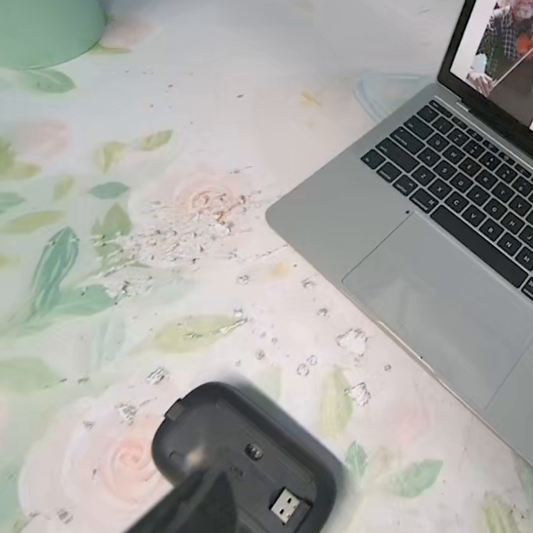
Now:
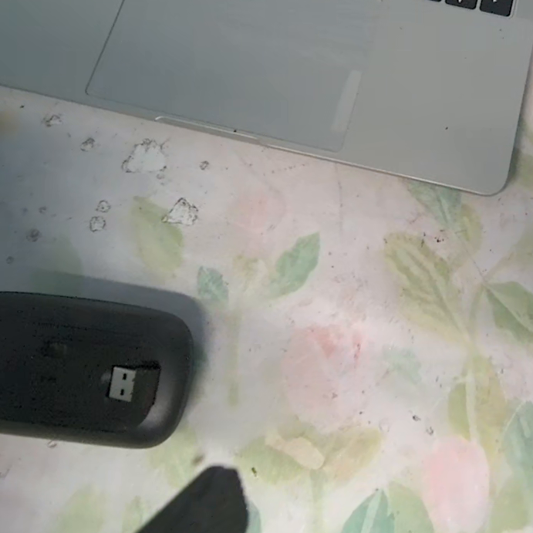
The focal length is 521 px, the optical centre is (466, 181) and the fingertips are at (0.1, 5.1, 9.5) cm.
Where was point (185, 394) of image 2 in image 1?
out of view
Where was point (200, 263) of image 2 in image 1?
[355, 438]
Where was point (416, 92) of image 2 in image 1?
out of view
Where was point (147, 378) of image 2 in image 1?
[301, 510]
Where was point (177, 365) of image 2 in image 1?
[321, 513]
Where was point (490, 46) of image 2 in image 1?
out of view
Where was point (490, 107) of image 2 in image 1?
out of view
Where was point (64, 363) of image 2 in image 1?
[253, 465]
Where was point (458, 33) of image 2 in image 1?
out of view
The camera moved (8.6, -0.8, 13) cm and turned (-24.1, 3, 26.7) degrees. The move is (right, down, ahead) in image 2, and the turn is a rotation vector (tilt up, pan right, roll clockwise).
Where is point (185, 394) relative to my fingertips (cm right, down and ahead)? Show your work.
In image 1: out of view, so can't triangulate
Depth by eye ≈ 22.8 cm
Right of the camera ≈ -12.4 cm
Down from the camera ≈ 8.7 cm
Offset = (right, down, depth) − fingertips = (-12.4, 8.7, 22.8) − (0.1, 5.1, 9.5) = (-12.5, 3.6, 13.3) cm
Between the fingers? no
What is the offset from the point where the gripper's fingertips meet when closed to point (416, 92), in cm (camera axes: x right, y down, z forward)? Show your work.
In image 1: out of view, so can't triangulate
Depth by eye ≈ 27.9 cm
Right of the camera ≈ -2.7 cm
Down from the camera ≈ -4.5 cm
Offset = (right, down, depth) − fingertips = (-2.7, -4.5, 27.9) − (0.1, 5.1, 9.5) = (-2.8, -9.6, 18.4) cm
Between the fingers? no
